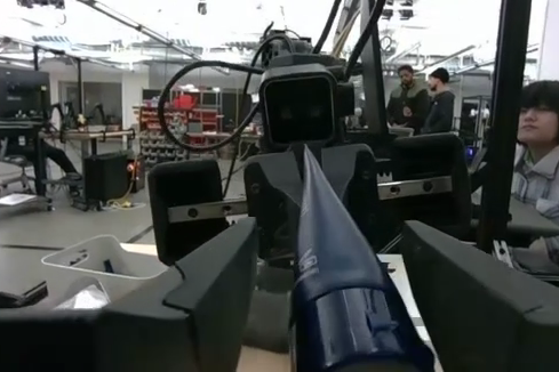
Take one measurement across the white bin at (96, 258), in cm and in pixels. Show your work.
True span ≈ 14.8 cm
Opposite edges: (48, 290), (141, 254)
Apparent span = √((141 − 48)² + (290 − 254)²) = 100 px
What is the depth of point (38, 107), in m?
3.804
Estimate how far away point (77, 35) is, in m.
4.705
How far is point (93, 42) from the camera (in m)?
4.747
